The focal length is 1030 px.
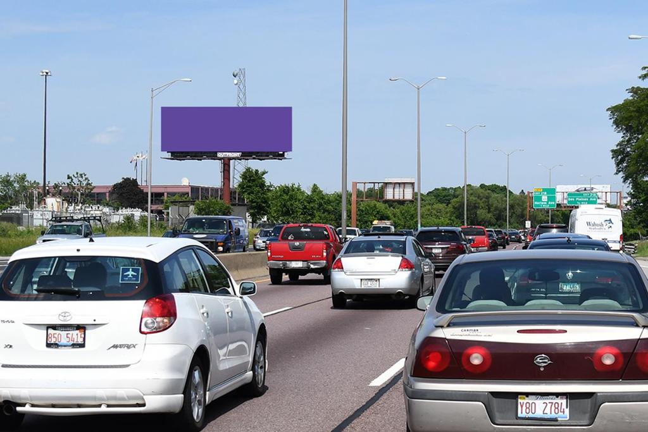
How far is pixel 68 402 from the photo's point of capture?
7.42 meters

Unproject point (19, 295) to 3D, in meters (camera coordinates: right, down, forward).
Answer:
(-2.29, 0.60, 7.76)

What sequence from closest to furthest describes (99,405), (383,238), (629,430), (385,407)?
(629,430)
(99,405)
(385,407)
(383,238)

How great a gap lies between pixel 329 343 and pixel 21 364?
289 inches

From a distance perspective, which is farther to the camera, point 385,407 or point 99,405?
point 385,407

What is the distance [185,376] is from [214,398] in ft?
2.74

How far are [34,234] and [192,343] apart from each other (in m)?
51.3

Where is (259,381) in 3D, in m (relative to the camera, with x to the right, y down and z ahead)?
(-0.62, 1.57, 9.83)

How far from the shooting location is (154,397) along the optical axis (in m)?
7.46

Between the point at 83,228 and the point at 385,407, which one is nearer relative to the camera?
the point at 385,407

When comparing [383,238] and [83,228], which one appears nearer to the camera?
[383,238]

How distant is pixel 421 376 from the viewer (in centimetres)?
617

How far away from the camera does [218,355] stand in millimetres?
8453

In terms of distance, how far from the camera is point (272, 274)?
29.8 metres

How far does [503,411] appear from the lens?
5961 mm

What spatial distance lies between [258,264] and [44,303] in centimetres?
2697

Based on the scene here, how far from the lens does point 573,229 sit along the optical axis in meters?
48.5

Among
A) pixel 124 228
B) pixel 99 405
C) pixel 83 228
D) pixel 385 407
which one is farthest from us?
pixel 124 228

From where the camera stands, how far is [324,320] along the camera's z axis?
18219 mm

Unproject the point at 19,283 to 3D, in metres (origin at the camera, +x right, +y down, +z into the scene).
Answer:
(-2.34, 0.52, 7.92)

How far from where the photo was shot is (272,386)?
10.5 metres

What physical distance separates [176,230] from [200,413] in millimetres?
29085

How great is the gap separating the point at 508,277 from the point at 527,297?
2.00 feet
